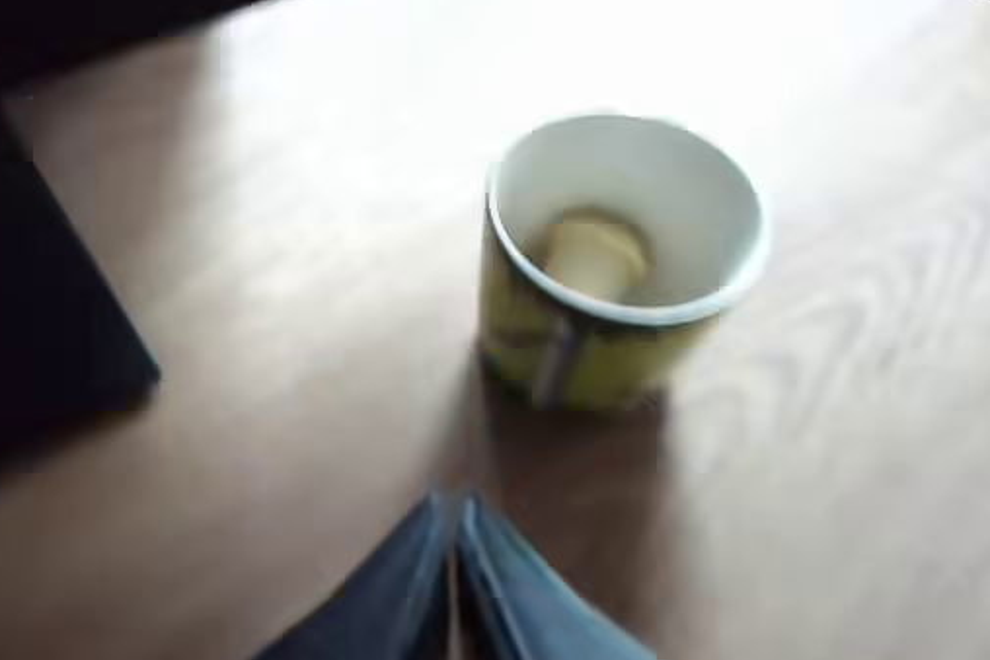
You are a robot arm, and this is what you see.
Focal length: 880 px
Give your best guess for how wide the cup at (577, 351) is.
76mm
Depth reading at the cup at (577, 351)?
257mm
